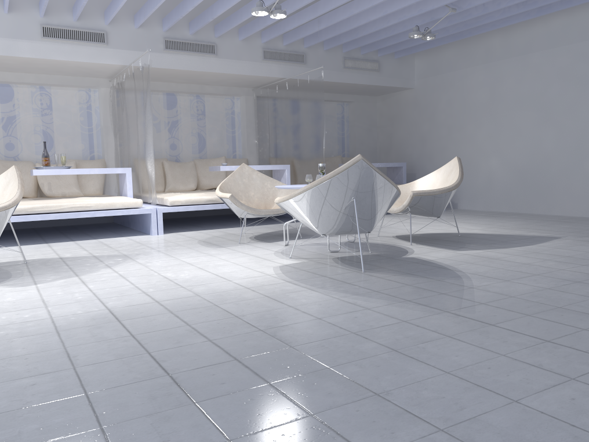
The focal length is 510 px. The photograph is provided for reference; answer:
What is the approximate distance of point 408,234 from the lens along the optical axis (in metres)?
5.13

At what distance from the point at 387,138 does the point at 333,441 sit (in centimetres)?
855

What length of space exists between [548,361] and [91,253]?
3762mm

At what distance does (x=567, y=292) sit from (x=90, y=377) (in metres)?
2.32

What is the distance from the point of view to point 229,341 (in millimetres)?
2030

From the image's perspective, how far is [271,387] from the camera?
1.58m

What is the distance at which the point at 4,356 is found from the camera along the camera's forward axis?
1922 mm

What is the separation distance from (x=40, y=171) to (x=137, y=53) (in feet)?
6.13

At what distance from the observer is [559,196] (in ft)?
21.8

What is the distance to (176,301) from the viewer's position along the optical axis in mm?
2675

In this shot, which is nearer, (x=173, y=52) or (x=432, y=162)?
(x=173, y=52)

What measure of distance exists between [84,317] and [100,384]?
0.87 meters

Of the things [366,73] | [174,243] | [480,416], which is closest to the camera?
[480,416]

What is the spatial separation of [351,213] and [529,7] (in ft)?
13.7

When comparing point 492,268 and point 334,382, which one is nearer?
point 334,382

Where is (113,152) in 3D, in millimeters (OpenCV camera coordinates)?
(-2547, -961, 7248)

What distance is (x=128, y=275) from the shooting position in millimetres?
3419

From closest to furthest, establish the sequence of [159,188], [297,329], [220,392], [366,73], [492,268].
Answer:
1. [220,392]
2. [297,329]
3. [492,268]
4. [159,188]
5. [366,73]

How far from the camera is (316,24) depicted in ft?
21.8

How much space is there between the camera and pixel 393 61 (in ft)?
27.7

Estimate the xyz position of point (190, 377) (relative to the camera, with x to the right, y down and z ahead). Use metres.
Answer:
(-0.34, 0.51, 1.68)

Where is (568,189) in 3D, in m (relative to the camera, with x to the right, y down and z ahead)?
(3.49, -0.40, 6.53)

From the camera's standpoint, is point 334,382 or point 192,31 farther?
point 192,31
